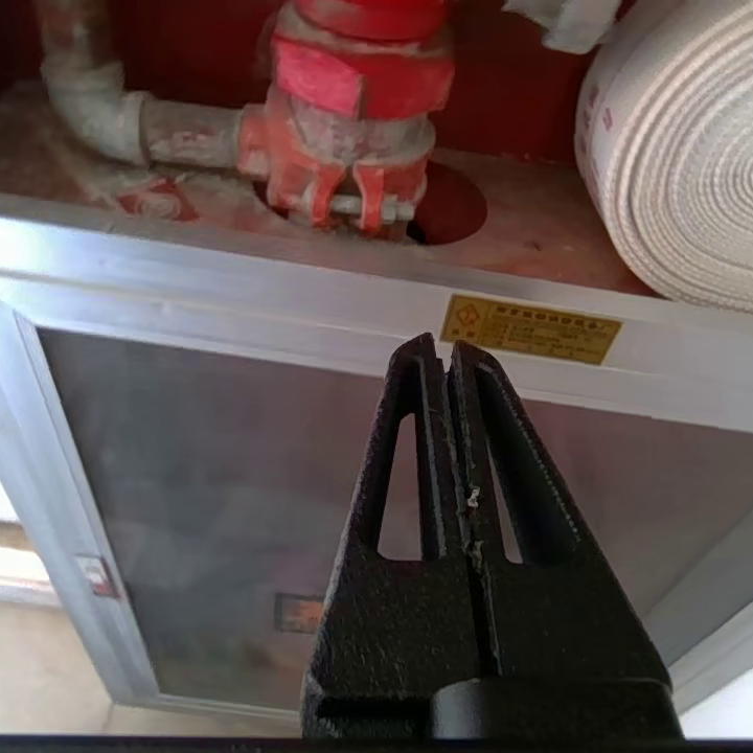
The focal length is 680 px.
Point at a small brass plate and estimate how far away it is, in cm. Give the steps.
Position in the image: (529, 327)
Endpoints: (444, 315), (615, 343)
Apparent size = sqrt((615 - 444)^2 + (343 - 315)^2) = 173 px
Actual size: about 9.6 cm
Distance from the camera = focal length * actual size / apparent size = 680 * 9.6 / 173 = 37.7 cm
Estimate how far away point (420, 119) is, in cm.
35.8
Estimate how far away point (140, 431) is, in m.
0.47
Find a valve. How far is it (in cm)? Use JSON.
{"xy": [351, 95], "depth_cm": 32.9}
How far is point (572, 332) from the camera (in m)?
0.37
